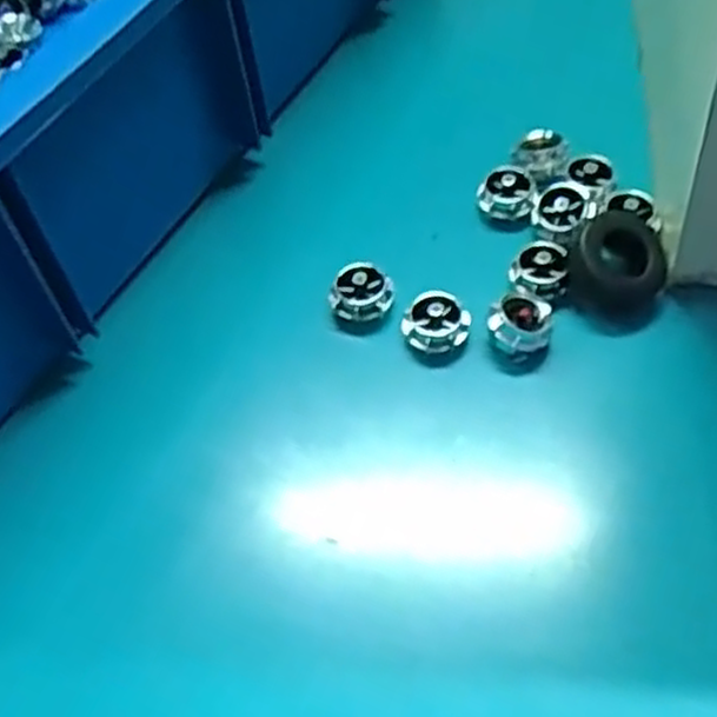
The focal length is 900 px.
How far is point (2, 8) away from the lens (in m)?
0.510

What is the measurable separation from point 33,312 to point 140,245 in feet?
0.285

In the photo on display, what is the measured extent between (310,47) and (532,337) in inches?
8.43

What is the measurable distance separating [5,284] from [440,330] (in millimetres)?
161

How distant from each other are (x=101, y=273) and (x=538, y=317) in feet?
0.643

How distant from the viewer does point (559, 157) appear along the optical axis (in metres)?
0.403

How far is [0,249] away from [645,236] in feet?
0.786

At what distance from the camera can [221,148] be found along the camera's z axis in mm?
432

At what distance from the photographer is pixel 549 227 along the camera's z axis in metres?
0.378

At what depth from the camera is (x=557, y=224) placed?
0.378 metres

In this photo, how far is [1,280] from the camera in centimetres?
32.7

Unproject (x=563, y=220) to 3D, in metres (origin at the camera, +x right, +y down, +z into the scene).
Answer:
(0.087, -0.058, 0.379)

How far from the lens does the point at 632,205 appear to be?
373 mm

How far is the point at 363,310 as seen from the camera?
14.32 inches

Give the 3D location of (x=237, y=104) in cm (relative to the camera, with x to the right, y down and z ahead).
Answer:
(-5.5, -11.6, 41.4)

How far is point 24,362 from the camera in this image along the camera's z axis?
0.365m

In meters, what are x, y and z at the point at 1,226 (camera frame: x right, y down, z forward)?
(-0.117, -0.043, 0.303)
